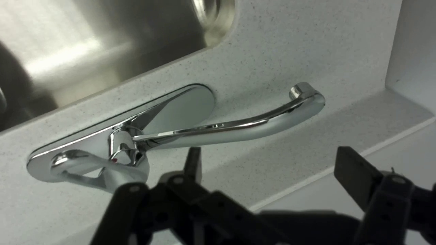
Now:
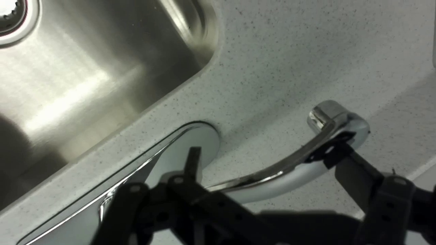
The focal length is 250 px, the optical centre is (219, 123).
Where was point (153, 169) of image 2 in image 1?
[158, 114]
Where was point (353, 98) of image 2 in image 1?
hidden
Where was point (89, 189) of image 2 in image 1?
[103, 119]
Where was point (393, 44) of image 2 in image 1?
[358, 61]
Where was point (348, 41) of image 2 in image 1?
[326, 49]
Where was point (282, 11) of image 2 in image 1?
[283, 13]
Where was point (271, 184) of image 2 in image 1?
[253, 128]
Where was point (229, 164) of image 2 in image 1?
hidden
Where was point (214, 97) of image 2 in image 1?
[218, 68]
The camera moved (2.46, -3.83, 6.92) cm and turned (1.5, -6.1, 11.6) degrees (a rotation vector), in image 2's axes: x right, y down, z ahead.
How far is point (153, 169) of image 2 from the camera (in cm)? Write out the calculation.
In image 1: (158, 114)
Lens distortion: small
Without the rotation = (158, 114) rotated by (-1.5, 6.1, -11.6) degrees = (186, 130)
Disparity in y = 130 - 169 = -39 px
Pixels from centre = 130 - 123 = 7 px
Depth = (focal length × move down - pixels from centre × move ahead) / disparity = (250 × (-3.83) - 7 × 6.92) / (-39) = (-957.5 - 48.44) / (-39) = -1005.94 / (-39) = 25.8 cm
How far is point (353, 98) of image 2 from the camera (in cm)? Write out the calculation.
In image 1: hidden, so can't triangulate
Depth by eye ≈ 33.0 cm
